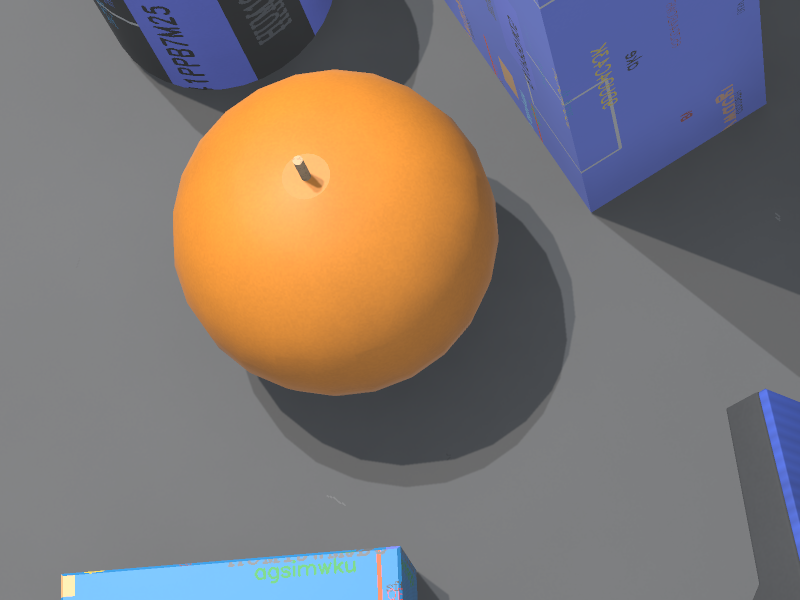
- distance from the spot at pixel (14, 137) to the spot at pixel (745, 98)? In cm, please. A rough figure will do.
- Straight line: 21 cm.
- Of the spot at pixel (14, 137) and the spot at pixel (296, 255), which lies nearer to the camera?
- The nearer one is the spot at pixel (296, 255).
- how far is the spot at pixel (299, 142) from the spot at pixel (229, 339) in real life
In cm, please. A rough figure will do.
- approx 5 cm
- How far away from the viewer does the spot at pixel (244, 7) sit? In cm, please. A rough figure will do.
- Looks like 68 cm.
- Depth estimate for the spot at pixel (161, 258), please. In cm, please. A rough figure will do.
- I'd say 71 cm.
- Please verify whether the lens is less than 30 cm from the spot at pixel (299, 142). Return a boolean.
- false
- From the camera, how far is the spot at pixel (745, 98)? In cm, please. A rough figure will do.
- About 69 cm from the camera.
